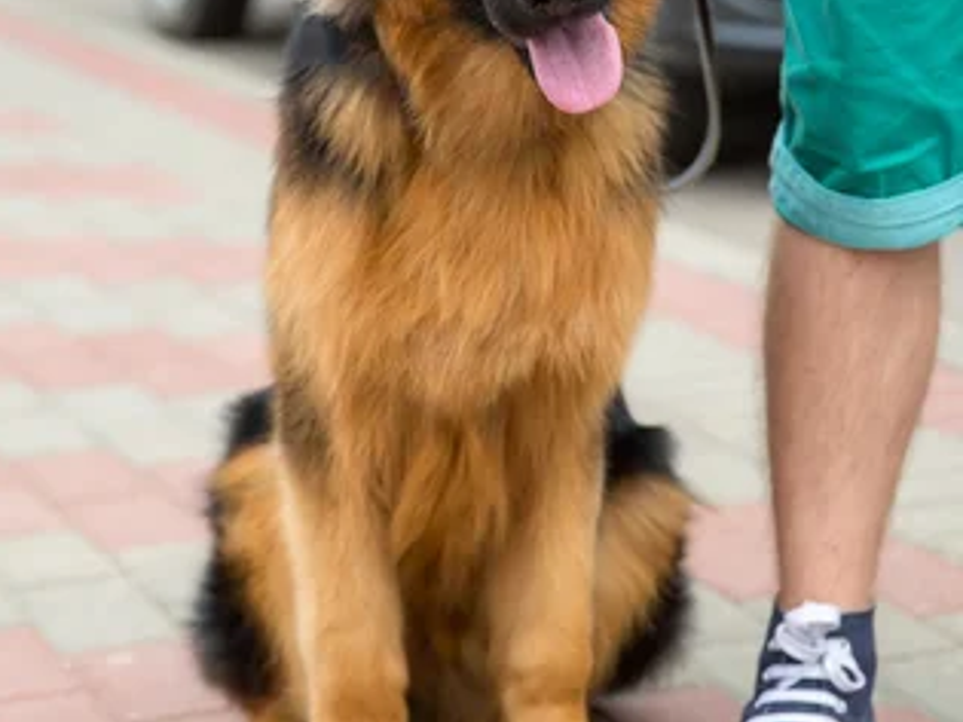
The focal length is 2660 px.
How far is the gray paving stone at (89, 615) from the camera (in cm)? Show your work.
Edges: (36, 627), (162, 610)
Physical size ≈ 20.7 cm
Apparent size = √((162 − 36)² + (627 − 610)²) = 127 px
Distance = focal length × physical size / apparent size = 2660 × 20.7 / 127 = 433.6 cm
